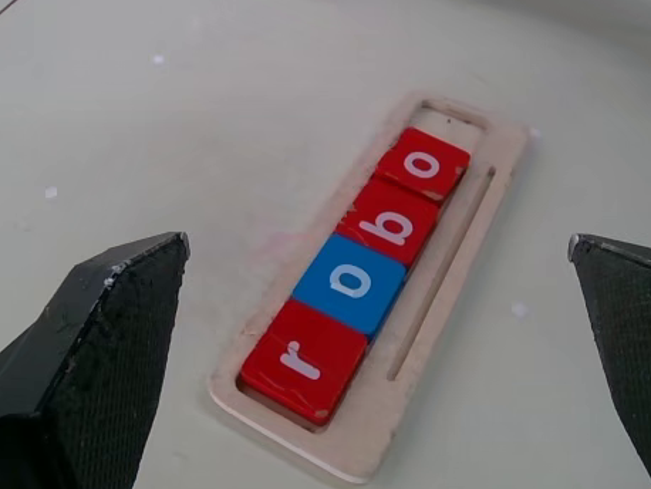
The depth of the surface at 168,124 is 9.7 in.
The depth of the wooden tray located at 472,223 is 8.7 in.
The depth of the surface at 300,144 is 9.6 in.
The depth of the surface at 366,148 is 9.6 in.
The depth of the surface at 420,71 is 10.9 in.
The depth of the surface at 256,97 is 10.2 in.
